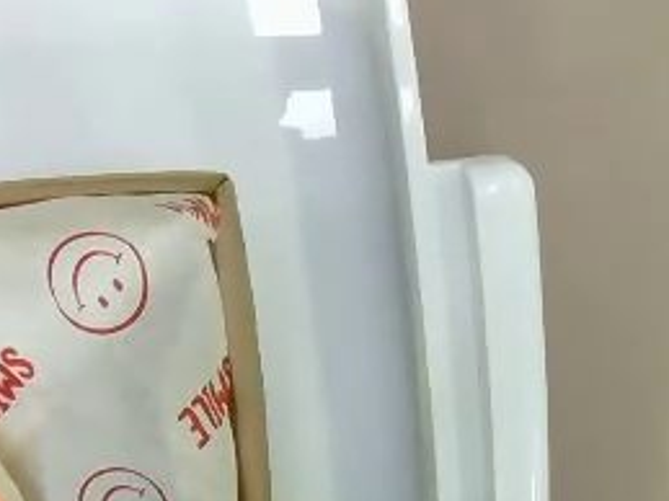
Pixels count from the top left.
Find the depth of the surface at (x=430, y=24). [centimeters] 16.2
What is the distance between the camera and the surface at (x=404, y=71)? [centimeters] 14.2
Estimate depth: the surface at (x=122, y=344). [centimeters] 15.9
